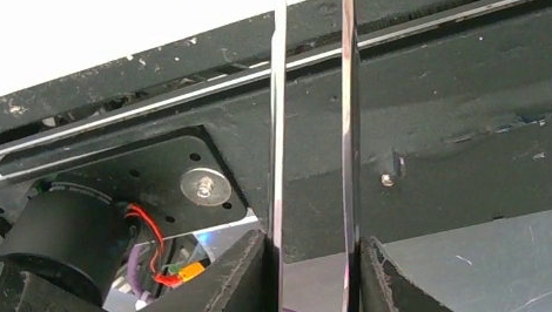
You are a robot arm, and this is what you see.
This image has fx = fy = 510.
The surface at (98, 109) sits 30 cm from the camera.
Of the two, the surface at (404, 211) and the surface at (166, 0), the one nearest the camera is the surface at (166, 0).
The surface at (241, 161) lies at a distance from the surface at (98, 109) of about 9 cm.
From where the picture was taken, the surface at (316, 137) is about 29 cm away.
